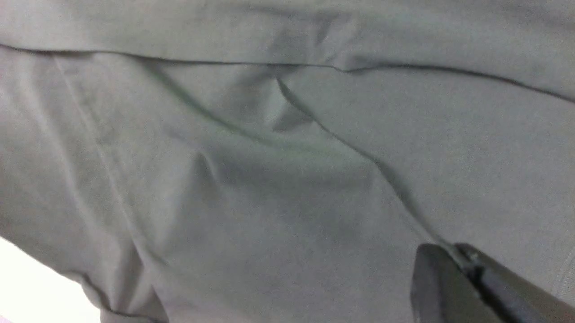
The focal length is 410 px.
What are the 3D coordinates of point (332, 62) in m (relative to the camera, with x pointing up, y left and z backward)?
(0.070, -0.028, -0.268)

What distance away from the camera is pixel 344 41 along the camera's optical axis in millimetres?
263

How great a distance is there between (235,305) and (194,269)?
4.1 centimetres

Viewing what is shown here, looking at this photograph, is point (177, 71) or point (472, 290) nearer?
point (472, 290)

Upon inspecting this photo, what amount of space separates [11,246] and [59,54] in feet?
0.560

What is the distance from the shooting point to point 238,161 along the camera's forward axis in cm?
28.5

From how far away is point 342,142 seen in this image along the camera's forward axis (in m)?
0.273

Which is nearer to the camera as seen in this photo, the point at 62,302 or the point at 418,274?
the point at 418,274

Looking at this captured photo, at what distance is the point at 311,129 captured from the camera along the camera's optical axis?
0.907 ft

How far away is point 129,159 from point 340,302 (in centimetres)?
19.1

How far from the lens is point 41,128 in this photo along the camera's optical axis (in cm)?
32.2

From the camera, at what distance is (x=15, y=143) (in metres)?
0.328

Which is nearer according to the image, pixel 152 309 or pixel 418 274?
pixel 418 274

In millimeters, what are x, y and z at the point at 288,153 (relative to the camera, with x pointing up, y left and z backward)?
(9, 2, -279)

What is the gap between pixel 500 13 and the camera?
242 millimetres

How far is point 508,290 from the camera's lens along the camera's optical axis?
8.5 centimetres

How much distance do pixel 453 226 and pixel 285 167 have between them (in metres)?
0.119

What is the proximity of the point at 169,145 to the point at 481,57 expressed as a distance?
0.724 ft

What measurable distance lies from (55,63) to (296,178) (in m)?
0.211

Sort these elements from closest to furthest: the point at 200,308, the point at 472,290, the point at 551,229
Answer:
1. the point at 472,290
2. the point at 551,229
3. the point at 200,308

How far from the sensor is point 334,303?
0.943ft

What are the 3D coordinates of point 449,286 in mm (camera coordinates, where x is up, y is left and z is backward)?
(-26, -35, -87)

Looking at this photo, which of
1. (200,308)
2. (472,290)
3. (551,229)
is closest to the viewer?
(472,290)
